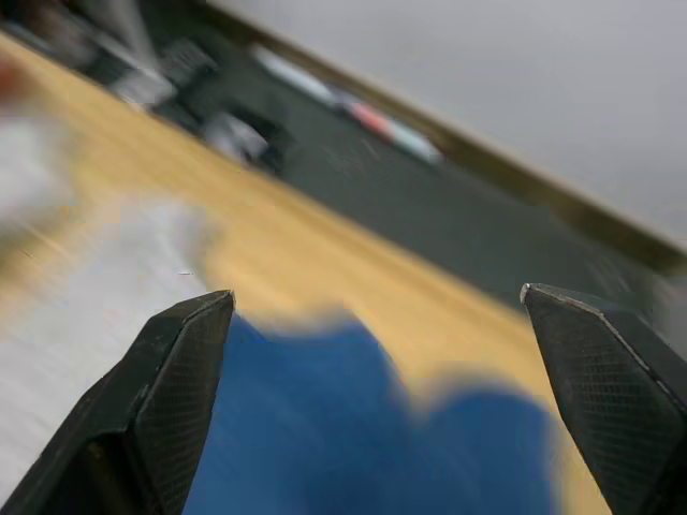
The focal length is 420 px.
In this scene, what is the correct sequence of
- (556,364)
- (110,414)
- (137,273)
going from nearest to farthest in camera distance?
1. (110,414)
2. (556,364)
3. (137,273)

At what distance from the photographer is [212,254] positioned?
233 millimetres

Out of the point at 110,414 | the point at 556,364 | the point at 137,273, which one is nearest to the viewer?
the point at 110,414

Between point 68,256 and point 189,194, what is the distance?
73mm

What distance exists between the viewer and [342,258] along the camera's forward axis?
24.3cm

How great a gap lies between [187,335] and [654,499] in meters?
0.078

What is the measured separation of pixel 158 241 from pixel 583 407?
213 mm

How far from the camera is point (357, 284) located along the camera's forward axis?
0.236 metres

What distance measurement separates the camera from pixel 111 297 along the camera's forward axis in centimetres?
21.2

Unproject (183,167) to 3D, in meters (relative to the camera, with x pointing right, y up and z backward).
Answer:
(-0.100, 0.054, -0.261)

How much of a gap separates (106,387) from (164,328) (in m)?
0.014

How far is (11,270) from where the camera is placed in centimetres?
21.8

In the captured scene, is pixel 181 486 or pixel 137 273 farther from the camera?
pixel 137 273

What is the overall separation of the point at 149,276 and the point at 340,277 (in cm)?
10.2

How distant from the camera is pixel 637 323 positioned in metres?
0.073

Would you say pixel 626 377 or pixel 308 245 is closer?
pixel 626 377

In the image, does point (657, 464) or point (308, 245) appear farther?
point (308, 245)

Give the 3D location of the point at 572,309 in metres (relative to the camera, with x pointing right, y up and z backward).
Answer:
(0.046, -0.011, -0.083)

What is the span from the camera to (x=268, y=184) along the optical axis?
10.34 inches

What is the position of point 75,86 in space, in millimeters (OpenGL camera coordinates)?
(-182, 114, -280)

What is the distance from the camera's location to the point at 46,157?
25.2 centimetres

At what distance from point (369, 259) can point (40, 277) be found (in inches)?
6.94

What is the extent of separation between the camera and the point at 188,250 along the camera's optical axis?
0.231 m
